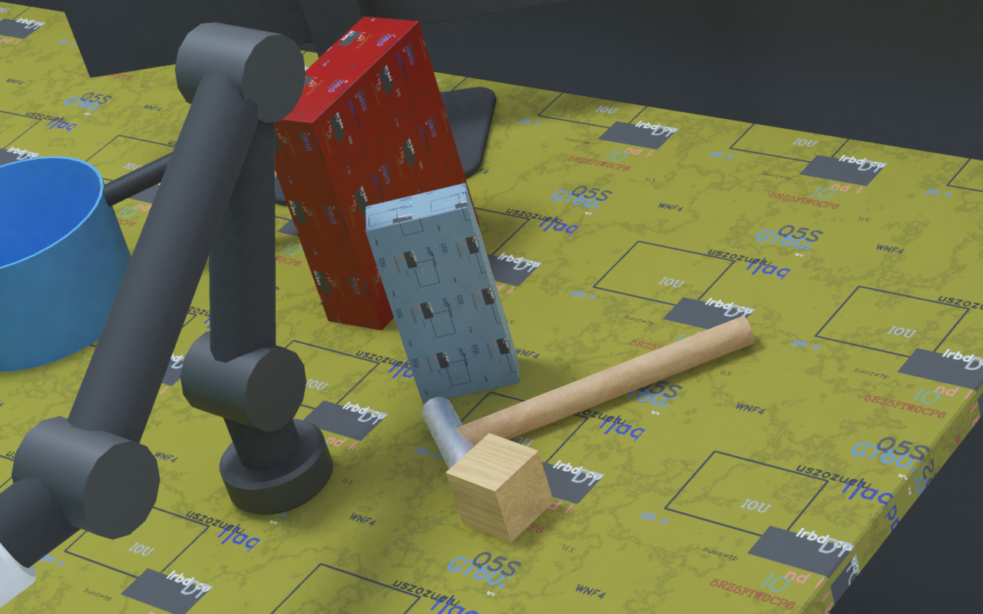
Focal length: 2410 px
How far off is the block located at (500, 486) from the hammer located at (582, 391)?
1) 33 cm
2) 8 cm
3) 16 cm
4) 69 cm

3) 16 cm

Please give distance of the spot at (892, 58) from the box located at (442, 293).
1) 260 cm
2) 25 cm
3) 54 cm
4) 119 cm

3) 54 cm

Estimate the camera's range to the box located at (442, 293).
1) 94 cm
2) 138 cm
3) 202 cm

3) 202 cm

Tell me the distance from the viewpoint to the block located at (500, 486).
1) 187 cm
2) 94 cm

1) 187 cm

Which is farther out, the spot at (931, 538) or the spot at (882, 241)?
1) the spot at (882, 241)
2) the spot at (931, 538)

2) the spot at (931, 538)

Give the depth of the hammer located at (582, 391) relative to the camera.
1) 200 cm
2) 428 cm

1) 200 cm

